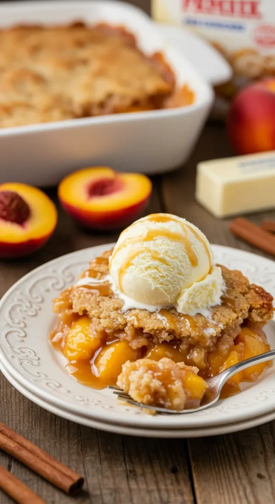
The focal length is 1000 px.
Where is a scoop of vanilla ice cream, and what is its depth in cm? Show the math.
Location: (165, 264)
Edges: (117, 244), (220, 287)
Apparent span = √((220 − 117)² + (287 − 244)²) = 112 px
Physical span ≈ 6.5 cm
Distance from the camera = focal length × physical span ÷ apparent span = 1000 × 6.5 ÷ 112 = 58.0 cm
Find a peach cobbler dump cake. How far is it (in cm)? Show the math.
Location: (161, 321)
Edges: (58, 316), (271, 316)
Apparent span = 271 − 58 = 213 px
Physical span ≈ 12.2 cm
Distance from the camera = focal length × physical span ÷ apparent span = 1000 × 12.2 ÷ 213 = 57.3 cm
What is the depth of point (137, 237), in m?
0.58
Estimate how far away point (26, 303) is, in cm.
61.4
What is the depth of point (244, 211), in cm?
80.2
